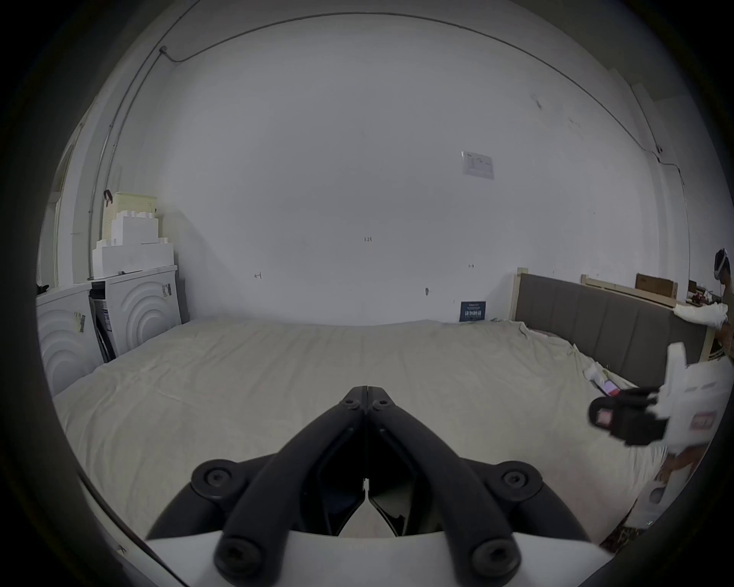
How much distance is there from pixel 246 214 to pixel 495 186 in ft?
4.945

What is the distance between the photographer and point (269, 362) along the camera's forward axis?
0.688m

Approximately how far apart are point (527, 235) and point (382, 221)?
3.175 ft

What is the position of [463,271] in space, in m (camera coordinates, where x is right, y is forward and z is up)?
(0.558, 1.174, 0.130)

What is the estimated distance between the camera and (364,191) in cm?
108.1

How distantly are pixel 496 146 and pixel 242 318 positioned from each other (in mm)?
1922

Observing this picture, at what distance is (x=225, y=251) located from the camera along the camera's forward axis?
1.117m

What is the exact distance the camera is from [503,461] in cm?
29.1

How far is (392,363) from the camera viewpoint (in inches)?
28.31

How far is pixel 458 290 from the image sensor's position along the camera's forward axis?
119.4 cm

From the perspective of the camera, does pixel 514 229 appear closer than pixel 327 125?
No

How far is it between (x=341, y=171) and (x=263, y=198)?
466 millimetres

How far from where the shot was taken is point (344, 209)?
3.599 feet

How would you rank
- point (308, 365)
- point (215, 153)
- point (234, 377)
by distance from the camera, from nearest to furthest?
point (234, 377), point (308, 365), point (215, 153)

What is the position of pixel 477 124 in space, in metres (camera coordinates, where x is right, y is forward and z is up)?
(0.709, 0.992, 1.100)

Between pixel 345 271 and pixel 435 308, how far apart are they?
554 millimetres

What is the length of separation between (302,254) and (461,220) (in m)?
0.918

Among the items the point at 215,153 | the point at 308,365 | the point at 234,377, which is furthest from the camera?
the point at 215,153

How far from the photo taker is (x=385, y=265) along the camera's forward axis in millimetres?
1158

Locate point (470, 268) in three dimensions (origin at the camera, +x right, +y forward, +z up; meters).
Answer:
(0.601, 1.172, 0.149)

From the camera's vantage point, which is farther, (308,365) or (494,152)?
(494,152)

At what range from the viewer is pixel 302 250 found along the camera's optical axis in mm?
1132

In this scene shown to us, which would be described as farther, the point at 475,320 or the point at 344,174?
the point at 475,320
